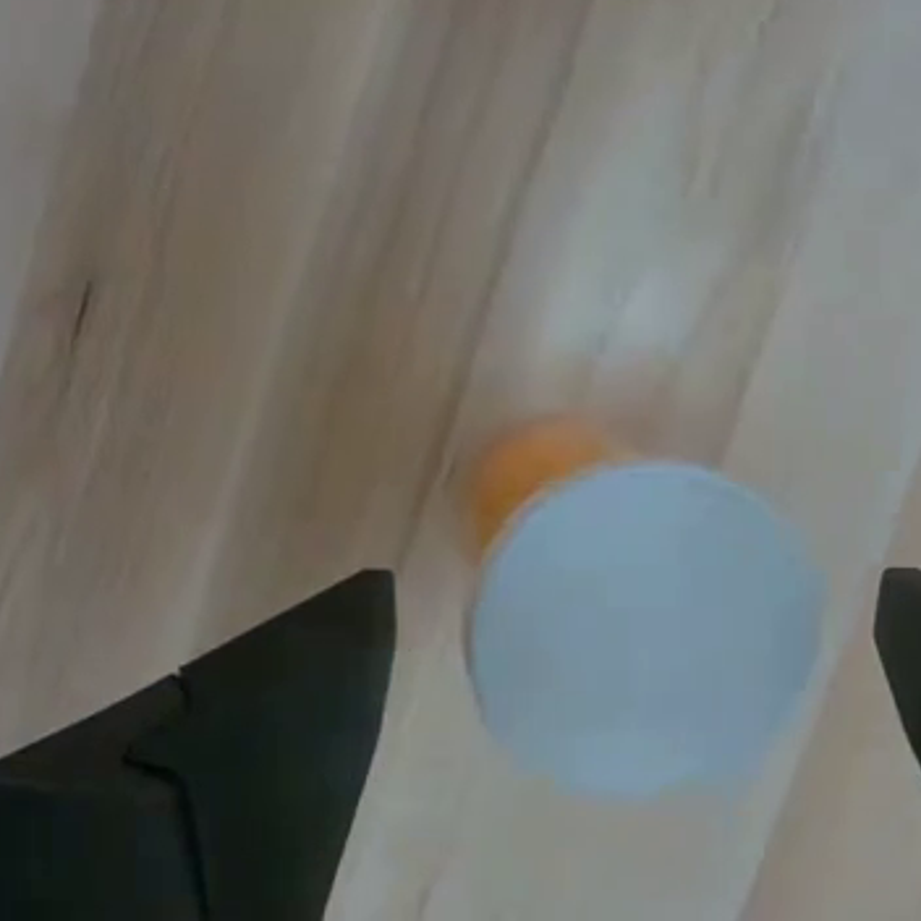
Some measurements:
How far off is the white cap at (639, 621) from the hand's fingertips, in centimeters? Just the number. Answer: 0.5
